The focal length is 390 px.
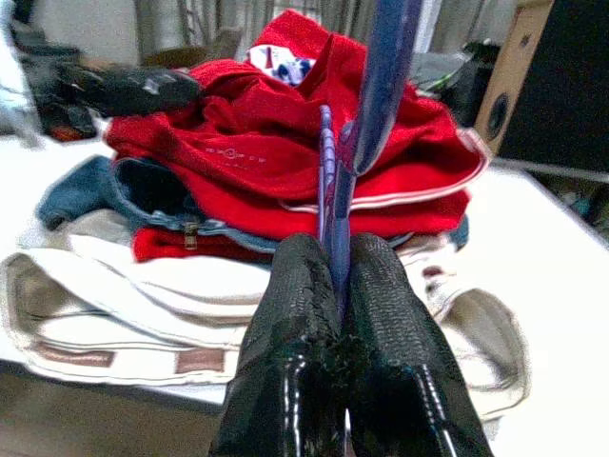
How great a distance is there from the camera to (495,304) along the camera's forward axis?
0.881 feet

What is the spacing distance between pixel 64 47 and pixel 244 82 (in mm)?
127

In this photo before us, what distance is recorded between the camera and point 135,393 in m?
0.243

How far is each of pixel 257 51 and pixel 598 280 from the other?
46.9 centimetres

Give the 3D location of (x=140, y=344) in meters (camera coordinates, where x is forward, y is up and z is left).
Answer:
(0.257, -0.079, 0.109)

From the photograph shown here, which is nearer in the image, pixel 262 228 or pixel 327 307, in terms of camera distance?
pixel 327 307

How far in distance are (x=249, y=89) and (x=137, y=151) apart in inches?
3.94

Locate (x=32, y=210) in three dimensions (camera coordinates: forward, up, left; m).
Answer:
(0.437, 0.016, 0.307)

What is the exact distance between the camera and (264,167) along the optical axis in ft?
0.971

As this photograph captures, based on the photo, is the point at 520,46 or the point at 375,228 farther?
the point at 520,46

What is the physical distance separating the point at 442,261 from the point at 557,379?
0.421ft

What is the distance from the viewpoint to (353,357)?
0.061 m

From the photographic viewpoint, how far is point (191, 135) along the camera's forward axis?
0.294m

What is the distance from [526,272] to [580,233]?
208 mm

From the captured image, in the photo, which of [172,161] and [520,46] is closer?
[172,161]

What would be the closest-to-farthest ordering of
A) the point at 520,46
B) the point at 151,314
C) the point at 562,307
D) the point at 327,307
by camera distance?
1. the point at 327,307
2. the point at 151,314
3. the point at 562,307
4. the point at 520,46

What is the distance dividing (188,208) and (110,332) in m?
0.100

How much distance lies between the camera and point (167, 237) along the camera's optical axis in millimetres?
278

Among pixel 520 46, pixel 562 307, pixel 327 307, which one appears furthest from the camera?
pixel 520 46

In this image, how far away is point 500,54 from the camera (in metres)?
0.963

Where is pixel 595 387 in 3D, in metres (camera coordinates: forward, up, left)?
(0.309, -0.129, -0.233)

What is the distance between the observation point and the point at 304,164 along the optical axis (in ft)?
0.982

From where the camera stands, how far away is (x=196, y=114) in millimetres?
332
